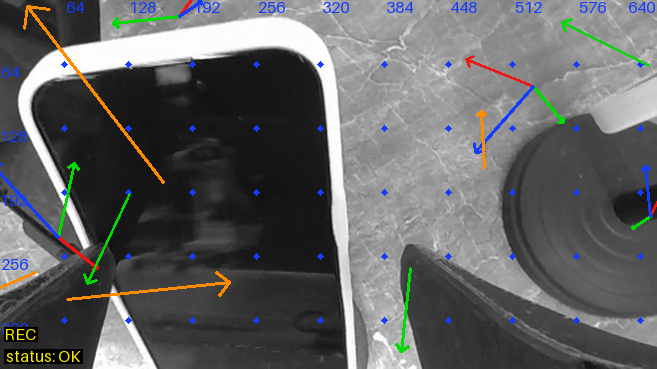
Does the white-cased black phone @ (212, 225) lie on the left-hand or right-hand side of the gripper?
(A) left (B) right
(A) left

